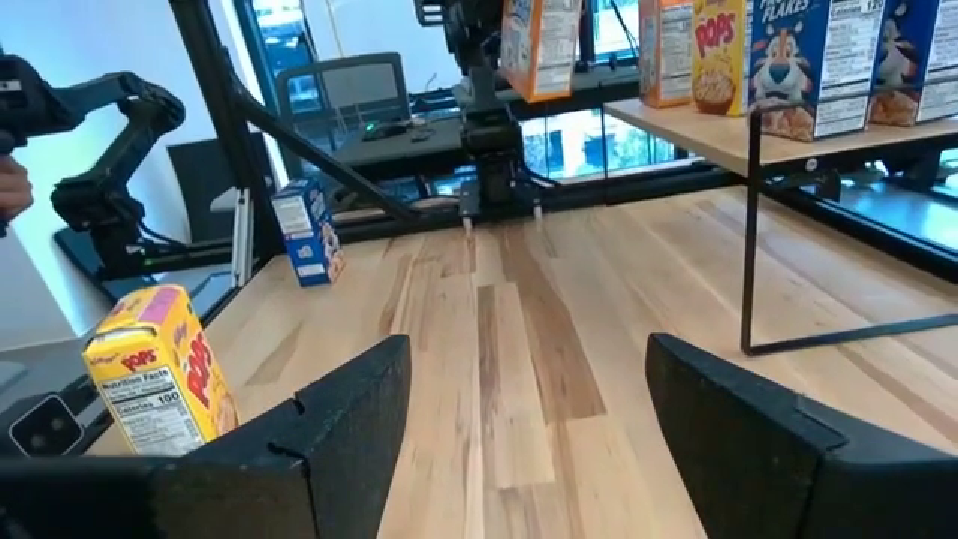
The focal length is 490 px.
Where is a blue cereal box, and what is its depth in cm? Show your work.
Location: (304, 216)
Opposite edges: (293, 182), (325, 283)
Size in pixels = √((325 − 293)² + (283 − 182)²) = 106 px
True size ≈ 13.0 cm
Distance from the camera = focal length × true size / size in pixels = 490 × 13.0 / 106 = 60.1 cm
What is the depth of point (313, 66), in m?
1.712
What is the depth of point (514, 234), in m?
0.684
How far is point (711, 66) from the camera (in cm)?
46.9
